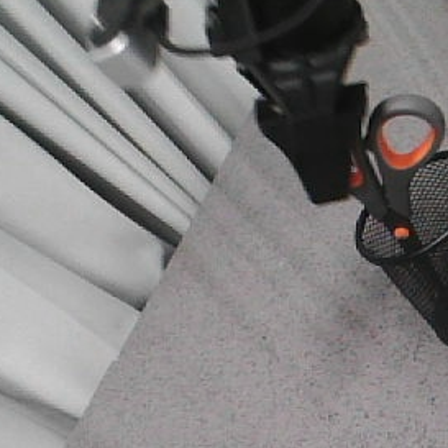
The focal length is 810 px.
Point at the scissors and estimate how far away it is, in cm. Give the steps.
Position in the image: (386, 199)
Opposite edges: (380, 218), (410, 94)
Span in the image = √((410 − 380)² + (218 − 94)²) = 128 px
Real span ≈ 7.5 cm
Distance from the camera = focal length × real span / span in the image = 810 × 7.5 / 128 = 47.5 cm
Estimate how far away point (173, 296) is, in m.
0.81
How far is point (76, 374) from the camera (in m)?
0.78
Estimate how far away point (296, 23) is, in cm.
35.1
